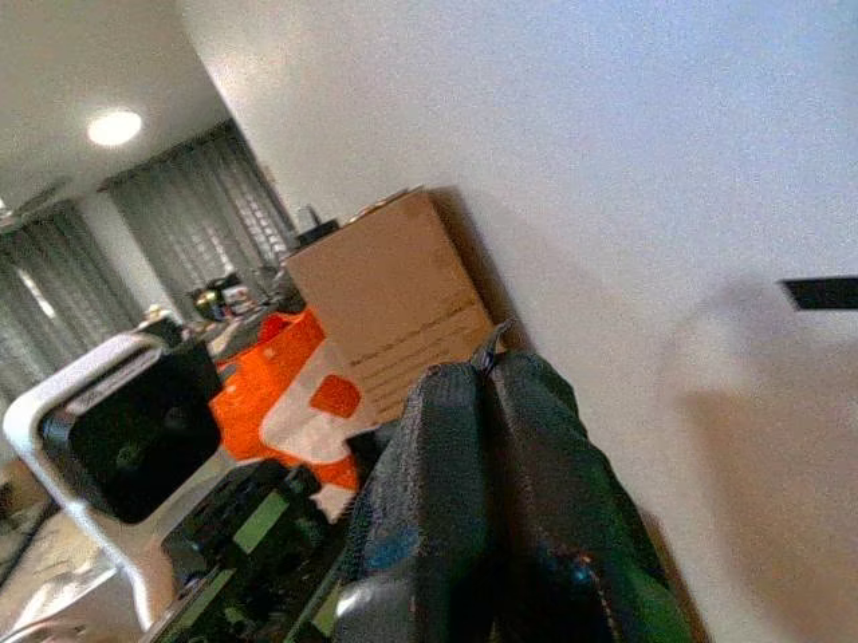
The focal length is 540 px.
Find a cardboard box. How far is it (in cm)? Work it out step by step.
Position in the image: (385, 284)
Endpoints: (334, 341), (463, 267)
Span in pixels = sqrt((463 - 334)^2 + (341 - 267)^2) = 149 px
Actual span ≈ 17.8 cm
Distance from the camera = focal length * actual span / span in pixels = 540 * 17.8 / 149 = 64.5 cm
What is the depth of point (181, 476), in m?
0.170
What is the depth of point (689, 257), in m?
0.320
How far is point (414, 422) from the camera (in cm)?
7.4
